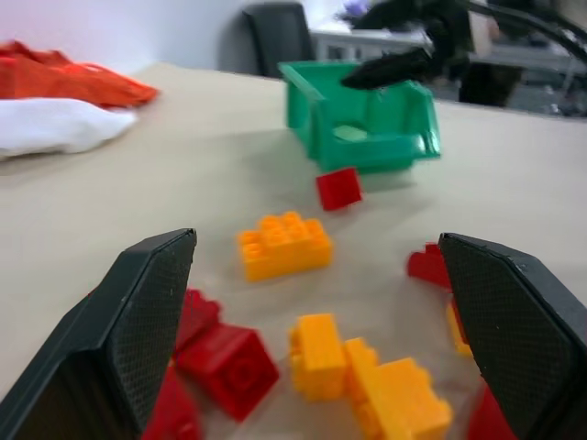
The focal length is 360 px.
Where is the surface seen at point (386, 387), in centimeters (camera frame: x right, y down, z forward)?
(4.1, 7.4, 16.1)

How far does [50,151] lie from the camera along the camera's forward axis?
1.436ft

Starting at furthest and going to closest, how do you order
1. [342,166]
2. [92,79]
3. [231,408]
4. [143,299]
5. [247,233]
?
[92,79]
[342,166]
[247,233]
[231,408]
[143,299]

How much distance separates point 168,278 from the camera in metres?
0.080

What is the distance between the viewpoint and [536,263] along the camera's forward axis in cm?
7.3

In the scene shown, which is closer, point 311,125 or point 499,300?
point 499,300

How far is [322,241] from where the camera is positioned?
265 millimetres

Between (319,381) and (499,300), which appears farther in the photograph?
(319,381)

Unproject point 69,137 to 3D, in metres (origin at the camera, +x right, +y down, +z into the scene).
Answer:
(-0.272, -0.102, 0.432)

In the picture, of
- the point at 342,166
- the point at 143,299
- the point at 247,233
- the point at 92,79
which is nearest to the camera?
the point at 143,299

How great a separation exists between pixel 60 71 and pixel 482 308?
60.1cm

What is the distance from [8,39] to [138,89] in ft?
0.653

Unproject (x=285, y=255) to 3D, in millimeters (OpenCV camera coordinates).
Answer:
(-6, 24, 258)

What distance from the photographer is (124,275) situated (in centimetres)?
6.9

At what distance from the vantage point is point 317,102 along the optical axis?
0.350 metres

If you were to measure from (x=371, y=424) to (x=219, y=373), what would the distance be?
0.072 m

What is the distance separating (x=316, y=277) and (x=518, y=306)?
0.665 ft

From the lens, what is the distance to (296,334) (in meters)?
0.192

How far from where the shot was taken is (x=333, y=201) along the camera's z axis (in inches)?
12.96

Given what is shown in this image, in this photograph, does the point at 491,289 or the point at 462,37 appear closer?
the point at 491,289

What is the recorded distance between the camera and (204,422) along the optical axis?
175 millimetres

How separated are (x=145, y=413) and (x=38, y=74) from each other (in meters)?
0.564

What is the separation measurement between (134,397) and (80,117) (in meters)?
0.472
